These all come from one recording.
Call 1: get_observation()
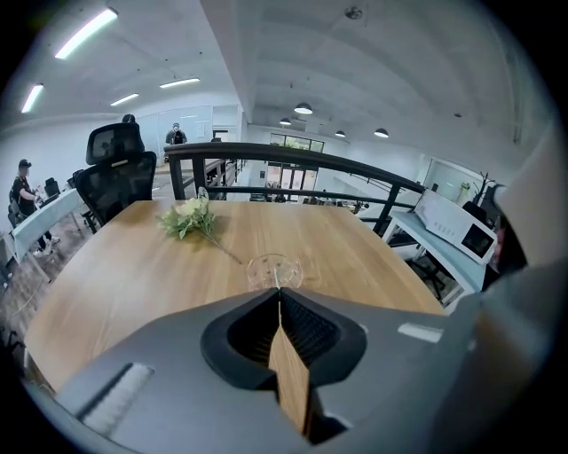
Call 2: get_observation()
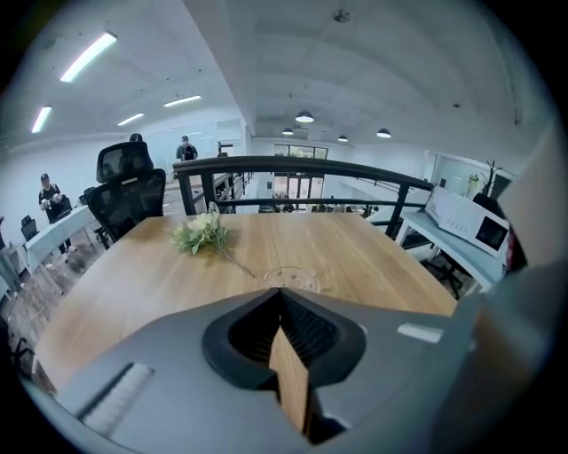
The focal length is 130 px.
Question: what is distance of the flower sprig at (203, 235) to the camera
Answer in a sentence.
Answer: The camera is separated from the flower sprig at (203, 235) by 35.9 cm.

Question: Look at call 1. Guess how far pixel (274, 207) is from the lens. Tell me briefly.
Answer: Measured from the camera, pixel (274, 207) is 62.2 cm away.

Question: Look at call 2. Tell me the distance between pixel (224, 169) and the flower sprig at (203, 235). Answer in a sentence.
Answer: Measured point to point, pixel (224, 169) and the flower sprig at (203, 235) are 41.1 cm apart.

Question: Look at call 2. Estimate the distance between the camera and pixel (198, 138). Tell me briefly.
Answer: The range from the camera to pixel (198, 138) is 369.8 cm.

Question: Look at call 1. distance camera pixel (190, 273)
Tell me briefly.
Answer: The camera's distance to pixel (190, 273) comes out to 27.0 cm.

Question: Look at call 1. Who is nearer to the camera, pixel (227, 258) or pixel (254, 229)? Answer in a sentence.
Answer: Between pixel (227, 258) and pixel (254, 229), the one closer to the camera is pixel (227, 258).

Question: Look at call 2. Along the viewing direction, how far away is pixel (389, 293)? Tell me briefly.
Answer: From the lens, pixel (389, 293) is about 26.8 cm away.

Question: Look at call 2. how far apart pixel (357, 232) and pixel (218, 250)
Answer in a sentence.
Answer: Measured point to point, pixel (357, 232) and pixel (218, 250) are 54.6 cm apart.

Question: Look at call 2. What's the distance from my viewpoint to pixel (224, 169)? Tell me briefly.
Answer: The camera depth at pixel (224, 169) is 61.9 cm.

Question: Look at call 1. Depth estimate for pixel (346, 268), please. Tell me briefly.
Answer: The camera's distance to pixel (346, 268) comes out to 35.1 cm.

